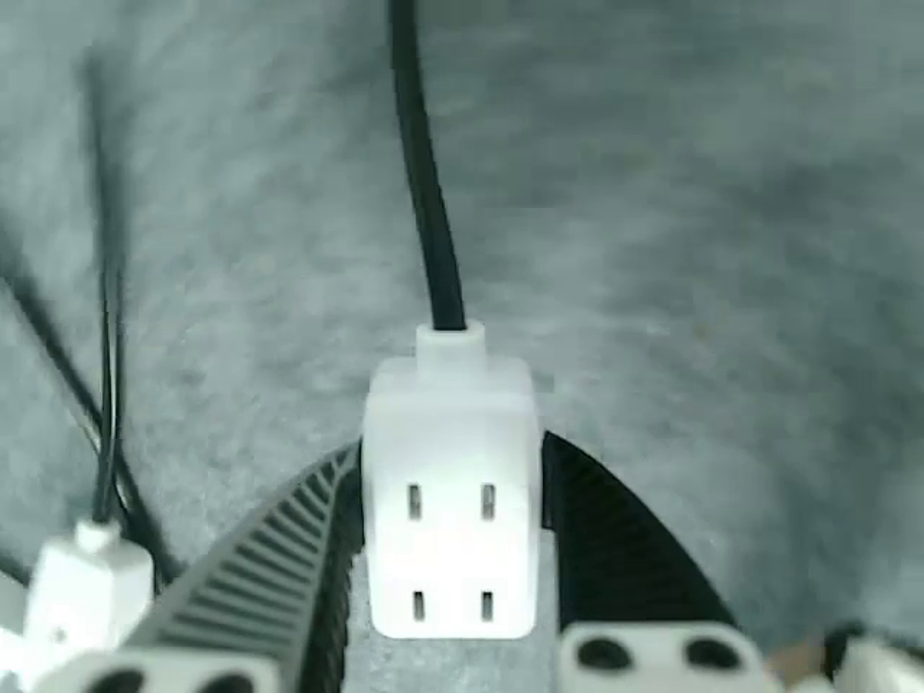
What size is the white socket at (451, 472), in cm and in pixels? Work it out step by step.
Physical size ≈ 5.6 cm
Edges: (451, 332), (451, 638)
Apparent size = 638 − 332 = 306 px
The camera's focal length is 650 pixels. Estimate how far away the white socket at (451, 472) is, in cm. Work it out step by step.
Depth = focal length × physical size / apparent size = 650 × 5.6 / 306 = 11.9 cm
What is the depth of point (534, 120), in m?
0.16
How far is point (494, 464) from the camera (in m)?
0.11
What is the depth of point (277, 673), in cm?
7.3
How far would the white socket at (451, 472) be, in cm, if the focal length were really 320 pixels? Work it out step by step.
Depth = focal length × physical size / apparent size = 320 × 5.6 / 306 = 5.9 cm
